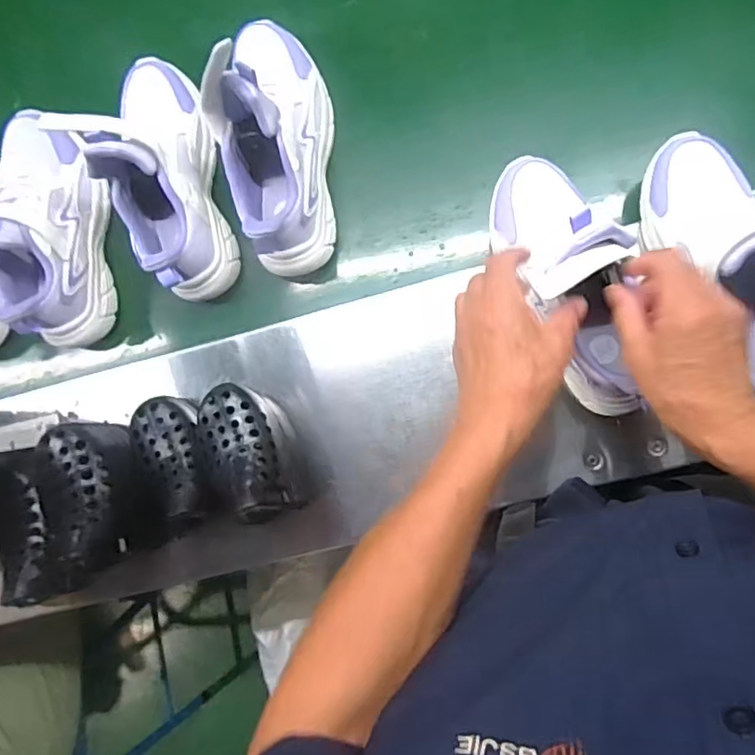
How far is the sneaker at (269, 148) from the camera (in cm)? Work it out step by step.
Opposite edges: (243, 25), (321, 268)
Real span across the line of sight ≈ 24.2 cm
Apparent span = √((321 - 243)² + (268 - 25)²) = 255 px
Focal length ≈ 590 px
Depth = focal length × real span / apparent span = 590 × 24.2 / 255 = 56.0 cm
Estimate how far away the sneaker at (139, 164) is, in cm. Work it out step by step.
Opposite edges: (82, 114), (212, 299)
Real span across the line of sight ≈ 21.8 cm
Apparent span = √((212 - 82)² + (299 - 114)²) = 226 px
Depth = focal length × real span / apparent span = 590 × 21.8 / 226 = 56.9 cm
